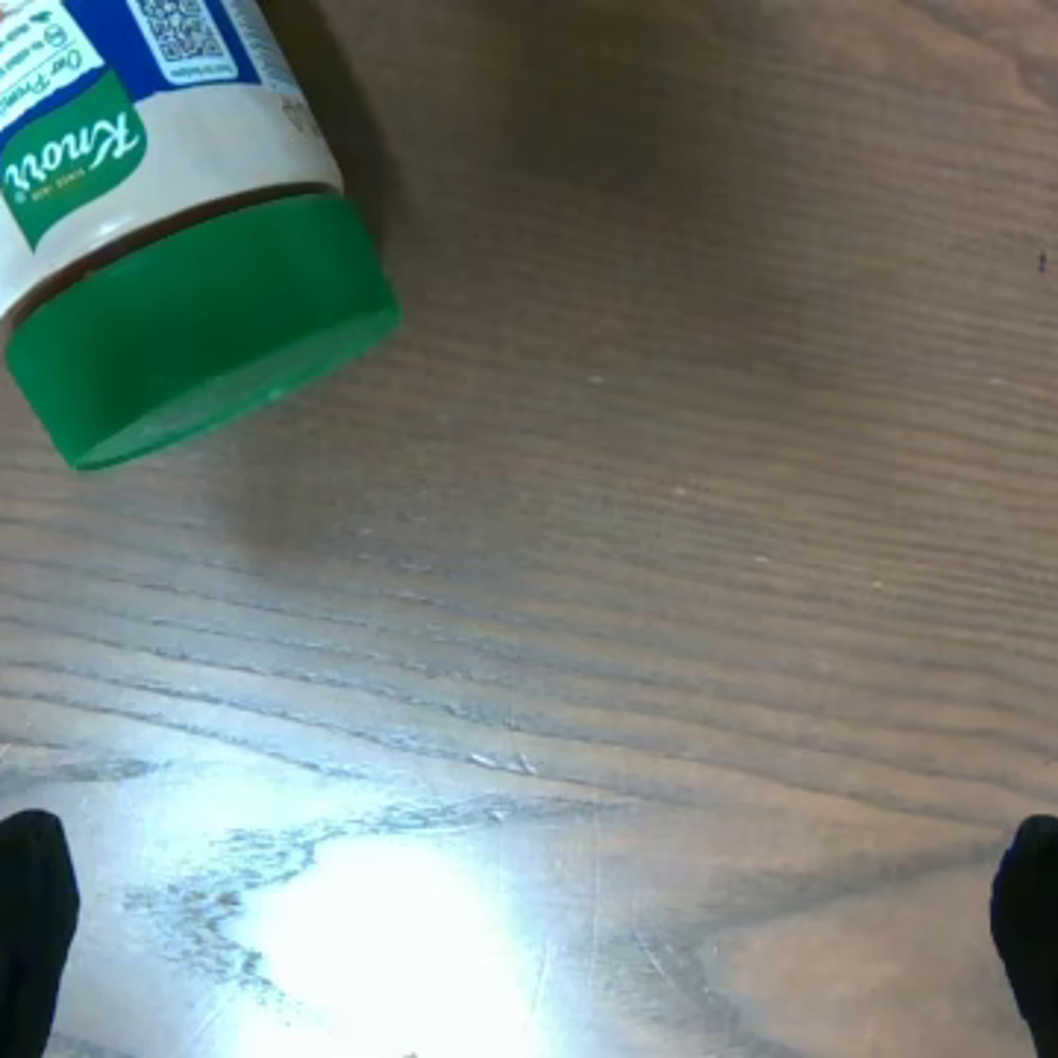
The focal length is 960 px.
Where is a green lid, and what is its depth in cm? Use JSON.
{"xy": [198, 327], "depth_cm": 14.6}
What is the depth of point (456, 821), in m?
0.22
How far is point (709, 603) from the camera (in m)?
0.23
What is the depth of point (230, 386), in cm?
15.9
